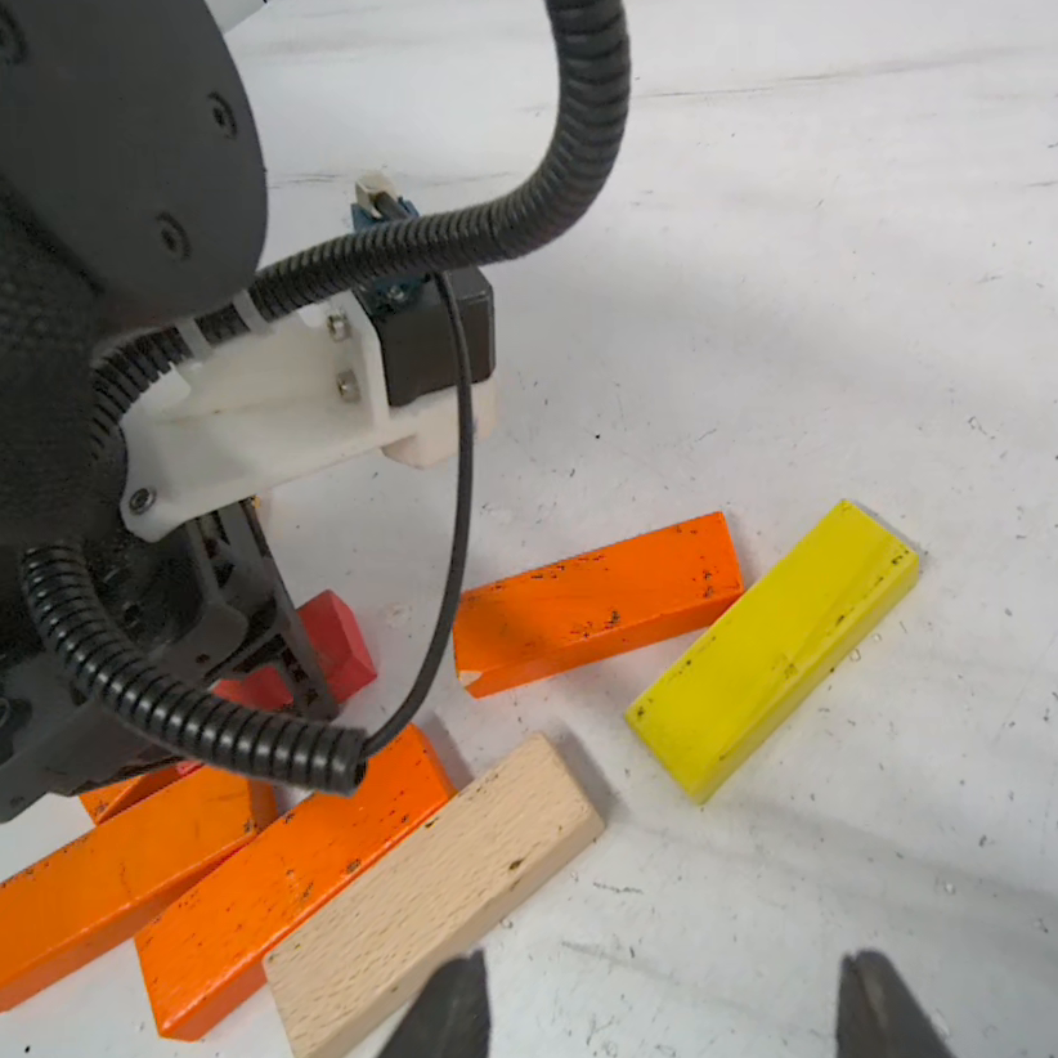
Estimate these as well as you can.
Operator: How much length does the yellow block @ <844, 575> have (centimetres)?
Robot: 8.8 cm
Operator: Across, is the yellow block @ <844, 575> bigger than 1.3 cm?
Robot: Yep
Operator: what's the real distance the yellow block @ <844, 575> to the long orange block @ <639, 591>
Measure in centimetres.
Robot: 6.0 cm
